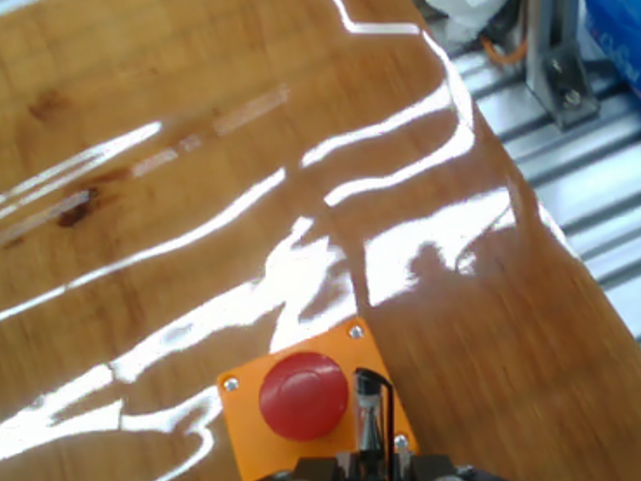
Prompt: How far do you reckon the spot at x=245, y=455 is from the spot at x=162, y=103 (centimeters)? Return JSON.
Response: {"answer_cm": 30.0}

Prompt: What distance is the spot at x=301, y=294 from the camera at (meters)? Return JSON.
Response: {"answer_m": 0.468}

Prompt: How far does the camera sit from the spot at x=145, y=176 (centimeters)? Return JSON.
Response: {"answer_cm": 53.9}

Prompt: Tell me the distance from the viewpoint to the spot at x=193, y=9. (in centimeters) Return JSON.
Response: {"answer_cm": 61.5}

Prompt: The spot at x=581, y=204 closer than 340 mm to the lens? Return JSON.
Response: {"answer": false}

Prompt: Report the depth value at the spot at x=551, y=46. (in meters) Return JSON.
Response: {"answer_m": 0.484}

